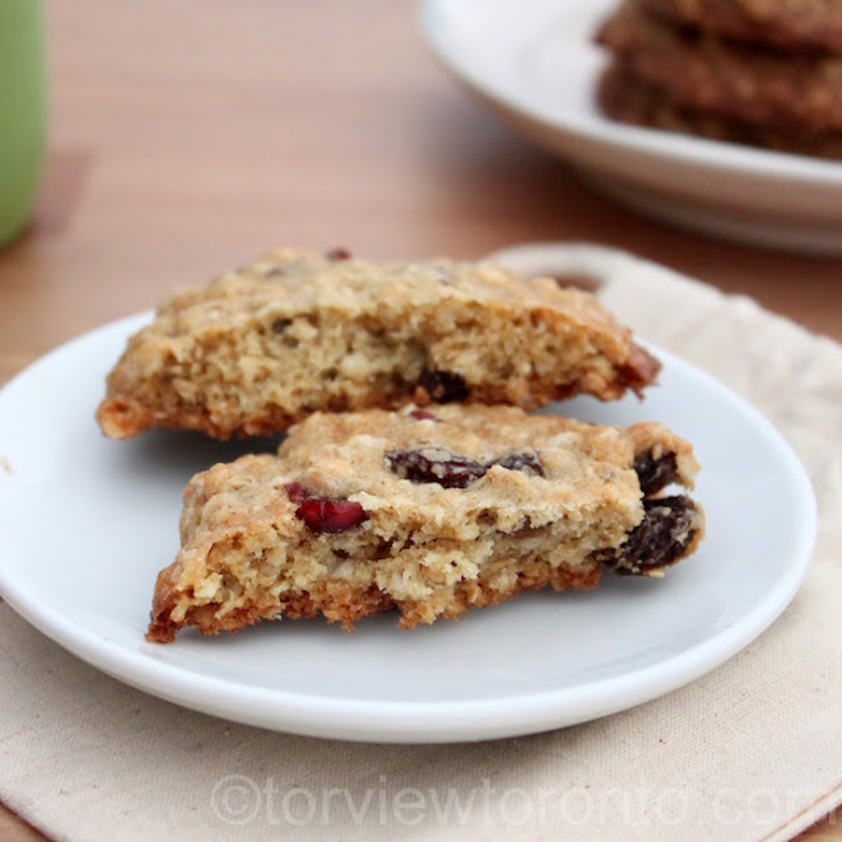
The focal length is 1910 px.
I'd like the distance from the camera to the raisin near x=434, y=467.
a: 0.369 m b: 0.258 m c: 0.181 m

b

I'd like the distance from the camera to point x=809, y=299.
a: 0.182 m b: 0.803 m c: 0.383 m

c

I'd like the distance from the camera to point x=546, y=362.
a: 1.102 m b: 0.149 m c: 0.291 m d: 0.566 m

c

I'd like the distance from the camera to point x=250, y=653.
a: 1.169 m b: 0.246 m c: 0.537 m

b

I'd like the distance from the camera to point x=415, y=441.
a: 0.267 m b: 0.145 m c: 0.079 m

a

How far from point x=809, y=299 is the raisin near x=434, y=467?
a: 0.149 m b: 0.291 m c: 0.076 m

a

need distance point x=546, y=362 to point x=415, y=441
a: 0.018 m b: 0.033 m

b

